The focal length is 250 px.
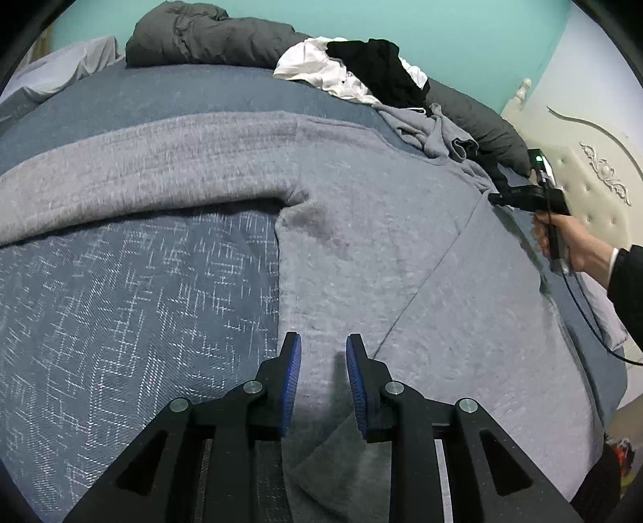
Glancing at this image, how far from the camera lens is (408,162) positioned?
339 mm

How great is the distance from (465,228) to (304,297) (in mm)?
245

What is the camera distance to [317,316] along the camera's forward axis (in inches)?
5.58

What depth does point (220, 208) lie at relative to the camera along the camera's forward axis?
167 millimetres

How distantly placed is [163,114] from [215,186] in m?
0.23

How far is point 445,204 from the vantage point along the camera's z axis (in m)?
0.29

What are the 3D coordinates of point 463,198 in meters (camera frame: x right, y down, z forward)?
(0.230, -0.123, 0.339)

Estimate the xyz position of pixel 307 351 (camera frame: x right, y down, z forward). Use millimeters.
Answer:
(-8, 41, 128)

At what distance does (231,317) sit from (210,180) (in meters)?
0.10

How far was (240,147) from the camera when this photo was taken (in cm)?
20.1

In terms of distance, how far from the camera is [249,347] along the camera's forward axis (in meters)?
0.13

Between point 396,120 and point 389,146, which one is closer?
point 389,146

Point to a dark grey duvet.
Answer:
(209, 36)

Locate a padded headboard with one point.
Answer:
[594, 177]

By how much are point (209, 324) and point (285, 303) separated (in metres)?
0.04

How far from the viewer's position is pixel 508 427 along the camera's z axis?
0.13 meters

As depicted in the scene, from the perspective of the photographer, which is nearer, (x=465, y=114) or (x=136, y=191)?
(x=136, y=191)

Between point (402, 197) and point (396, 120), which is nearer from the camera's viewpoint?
point (402, 197)

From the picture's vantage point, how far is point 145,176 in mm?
144

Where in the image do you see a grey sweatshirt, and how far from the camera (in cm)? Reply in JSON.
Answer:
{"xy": [361, 241], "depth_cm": 19.4}
